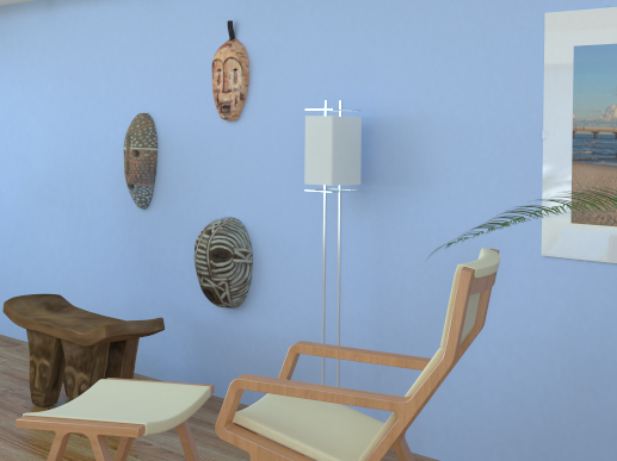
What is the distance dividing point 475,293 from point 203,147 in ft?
8.35

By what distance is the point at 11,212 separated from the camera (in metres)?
7.20

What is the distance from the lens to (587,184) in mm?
3860

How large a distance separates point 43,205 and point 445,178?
3348 mm

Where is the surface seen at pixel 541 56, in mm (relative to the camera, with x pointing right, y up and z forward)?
(895, 670, 3987)

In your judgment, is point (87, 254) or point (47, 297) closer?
point (47, 297)

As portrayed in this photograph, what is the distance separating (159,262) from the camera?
19.6 feet

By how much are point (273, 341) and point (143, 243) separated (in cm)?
119

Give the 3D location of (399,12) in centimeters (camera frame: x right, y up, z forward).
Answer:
(39, 95, 453)

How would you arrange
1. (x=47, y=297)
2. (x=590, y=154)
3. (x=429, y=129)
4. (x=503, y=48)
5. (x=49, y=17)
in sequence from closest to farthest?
(x=590, y=154) → (x=503, y=48) → (x=429, y=129) → (x=47, y=297) → (x=49, y=17)

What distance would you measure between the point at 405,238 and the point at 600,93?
1155mm

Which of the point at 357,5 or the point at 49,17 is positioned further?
the point at 49,17

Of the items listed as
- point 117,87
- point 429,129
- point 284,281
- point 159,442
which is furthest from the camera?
point 117,87

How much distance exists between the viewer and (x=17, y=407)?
5445 mm

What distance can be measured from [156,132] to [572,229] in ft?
9.04

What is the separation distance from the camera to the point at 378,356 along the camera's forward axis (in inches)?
150

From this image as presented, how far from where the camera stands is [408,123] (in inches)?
178

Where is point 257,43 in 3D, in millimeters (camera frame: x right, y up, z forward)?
(-254, 930, 5244)

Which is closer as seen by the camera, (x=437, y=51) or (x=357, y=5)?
(x=437, y=51)

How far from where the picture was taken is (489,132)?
4.20m

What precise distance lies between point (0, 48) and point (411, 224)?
3.84 meters

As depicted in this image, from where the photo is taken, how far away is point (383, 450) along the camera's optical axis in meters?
3.25

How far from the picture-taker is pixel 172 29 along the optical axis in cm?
577
